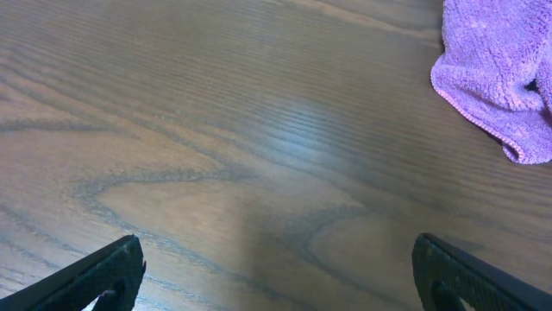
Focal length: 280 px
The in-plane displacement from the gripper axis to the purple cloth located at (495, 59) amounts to 0.18 m right and 0.05 m up.
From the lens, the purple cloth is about 0.23 m away.
